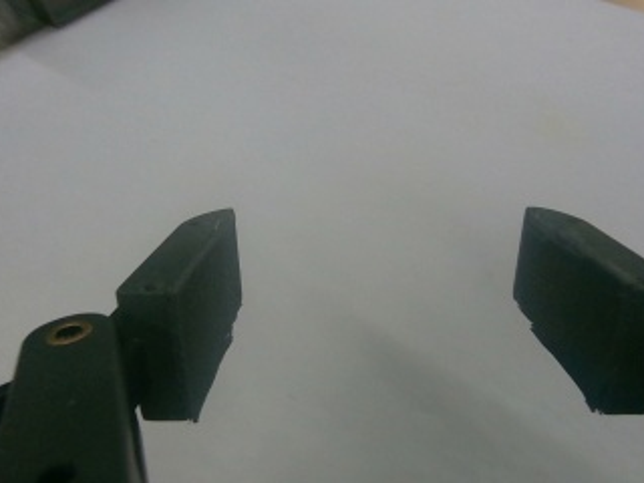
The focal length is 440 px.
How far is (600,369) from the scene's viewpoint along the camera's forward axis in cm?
7.1

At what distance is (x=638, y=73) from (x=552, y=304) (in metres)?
0.22

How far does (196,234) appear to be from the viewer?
0.09 meters

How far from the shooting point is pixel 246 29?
264 mm

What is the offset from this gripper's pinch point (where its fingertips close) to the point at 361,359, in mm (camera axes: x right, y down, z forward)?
(-2, 34, 37)

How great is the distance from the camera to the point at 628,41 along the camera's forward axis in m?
0.25

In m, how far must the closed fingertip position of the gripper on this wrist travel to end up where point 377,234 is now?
0.07

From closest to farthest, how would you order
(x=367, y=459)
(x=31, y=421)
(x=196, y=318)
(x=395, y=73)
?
(x=31, y=421)
(x=196, y=318)
(x=367, y=459)
(x=395, y=73)

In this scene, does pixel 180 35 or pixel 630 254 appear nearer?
pixel 630 254

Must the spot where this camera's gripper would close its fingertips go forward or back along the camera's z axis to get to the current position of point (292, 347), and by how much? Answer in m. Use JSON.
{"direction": "forward", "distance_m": 0.040}

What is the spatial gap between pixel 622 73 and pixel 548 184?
10.3cm

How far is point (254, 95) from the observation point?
8.98 inches

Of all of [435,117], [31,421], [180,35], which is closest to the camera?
[31,421]

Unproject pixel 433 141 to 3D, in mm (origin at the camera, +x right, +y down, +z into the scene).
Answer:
(53, -47, 204)

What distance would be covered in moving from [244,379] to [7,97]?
201mm

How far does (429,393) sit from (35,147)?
0.20 metres

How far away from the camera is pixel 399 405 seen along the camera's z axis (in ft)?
0.46

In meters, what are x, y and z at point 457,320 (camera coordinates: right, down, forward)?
(0.049, 0.029, 0.155)

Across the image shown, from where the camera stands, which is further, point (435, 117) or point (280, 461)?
point (435, 117)

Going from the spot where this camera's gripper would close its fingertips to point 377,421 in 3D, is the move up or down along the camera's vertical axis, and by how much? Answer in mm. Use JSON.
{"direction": "down", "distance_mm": 50}

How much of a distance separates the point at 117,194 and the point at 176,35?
0.404 feet

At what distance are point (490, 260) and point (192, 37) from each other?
0.694ft

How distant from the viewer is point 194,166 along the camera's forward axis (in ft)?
0.66

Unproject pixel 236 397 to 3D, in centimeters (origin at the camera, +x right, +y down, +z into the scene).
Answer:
(-2.7, 5.0, 14.3)

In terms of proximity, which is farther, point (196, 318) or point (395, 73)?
point (395, 73)

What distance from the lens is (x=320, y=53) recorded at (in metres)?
0.25

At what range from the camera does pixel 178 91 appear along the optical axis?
23.2 centimetres
